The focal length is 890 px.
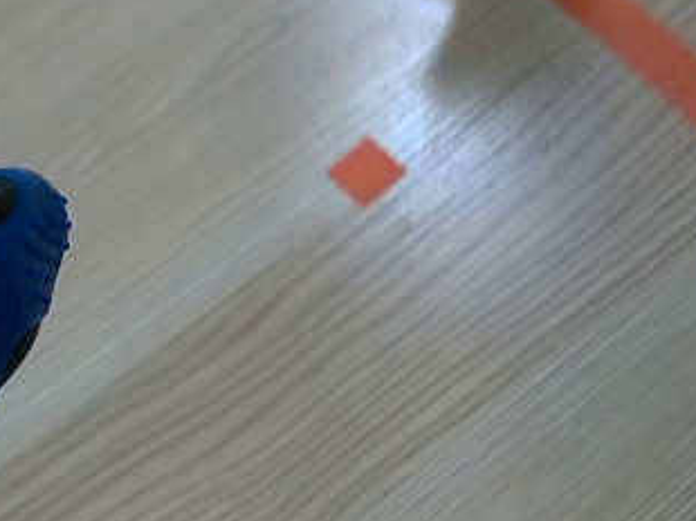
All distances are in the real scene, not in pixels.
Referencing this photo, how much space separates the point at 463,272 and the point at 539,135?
0.054m

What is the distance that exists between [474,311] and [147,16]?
174 mm

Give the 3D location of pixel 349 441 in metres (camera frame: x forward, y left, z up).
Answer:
(0.274, 0.000, -0.054)

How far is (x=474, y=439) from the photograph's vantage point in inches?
10.55

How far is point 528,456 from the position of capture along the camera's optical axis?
0.264 m

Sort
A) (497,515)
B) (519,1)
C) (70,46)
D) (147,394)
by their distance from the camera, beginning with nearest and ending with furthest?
(497,515), (147,394), (519,1), (70,46)

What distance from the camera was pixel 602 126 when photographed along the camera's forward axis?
0.292 metres

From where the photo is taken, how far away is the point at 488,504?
0.859 feet

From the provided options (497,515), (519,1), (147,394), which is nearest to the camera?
(497,515)

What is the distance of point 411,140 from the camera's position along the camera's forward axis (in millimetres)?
302

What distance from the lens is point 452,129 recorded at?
0.987 ft

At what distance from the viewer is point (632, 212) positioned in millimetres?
281

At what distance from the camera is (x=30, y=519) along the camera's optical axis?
0.284 meters

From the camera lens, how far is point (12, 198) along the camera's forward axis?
101mm

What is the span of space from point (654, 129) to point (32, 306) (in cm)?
23.3

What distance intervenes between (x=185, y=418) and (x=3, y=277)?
19.3cm

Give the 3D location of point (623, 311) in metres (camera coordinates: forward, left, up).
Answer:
(0.272, -0.083, -0.015)

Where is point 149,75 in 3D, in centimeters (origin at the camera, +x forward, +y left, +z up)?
(33.0, 7.6, 7.1)

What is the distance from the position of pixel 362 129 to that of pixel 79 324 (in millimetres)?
118

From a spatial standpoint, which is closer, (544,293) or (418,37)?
(544,293)

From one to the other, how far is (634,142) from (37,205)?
22.8cm

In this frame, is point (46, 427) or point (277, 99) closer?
point (46, 427)

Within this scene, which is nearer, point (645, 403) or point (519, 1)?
point (645, 403)
